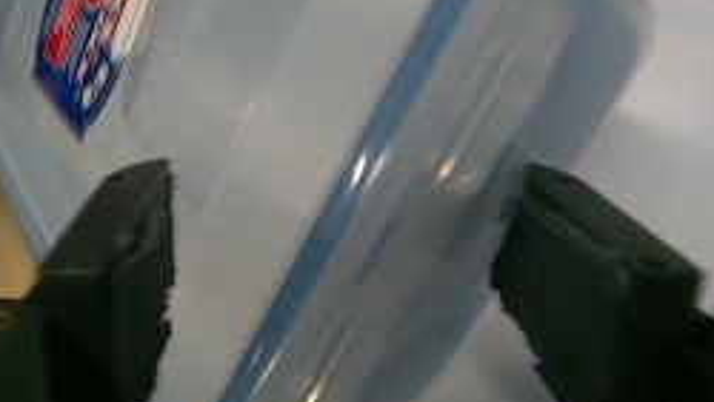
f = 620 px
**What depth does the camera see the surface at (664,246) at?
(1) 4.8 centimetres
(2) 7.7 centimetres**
2

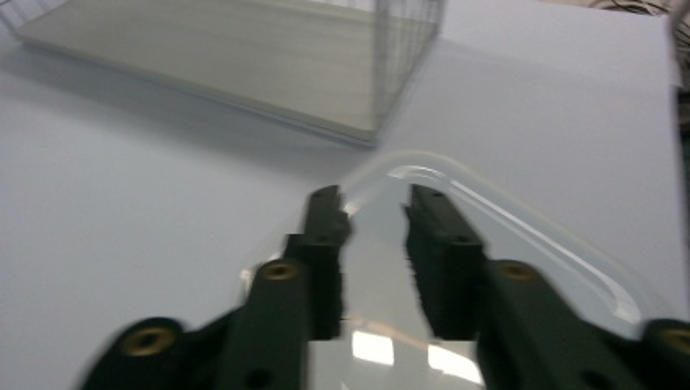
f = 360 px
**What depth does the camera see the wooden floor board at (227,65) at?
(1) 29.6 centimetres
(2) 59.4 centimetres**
1

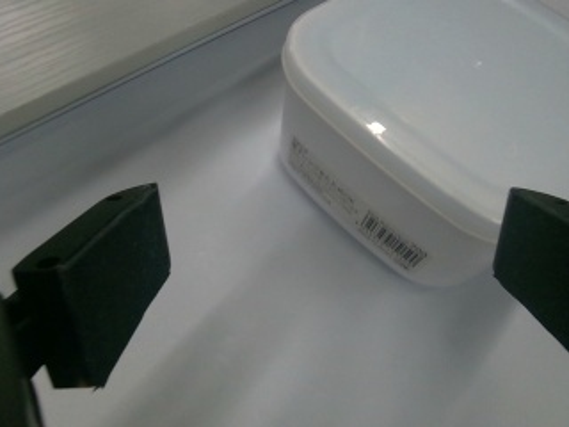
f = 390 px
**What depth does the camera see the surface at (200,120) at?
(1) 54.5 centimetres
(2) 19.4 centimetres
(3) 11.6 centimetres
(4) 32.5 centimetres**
2

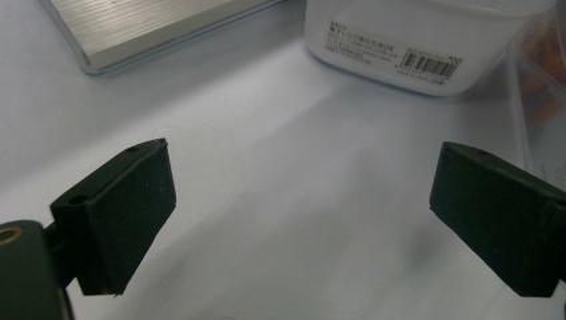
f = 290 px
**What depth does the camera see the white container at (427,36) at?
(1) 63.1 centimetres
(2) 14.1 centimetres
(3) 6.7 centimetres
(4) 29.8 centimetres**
2

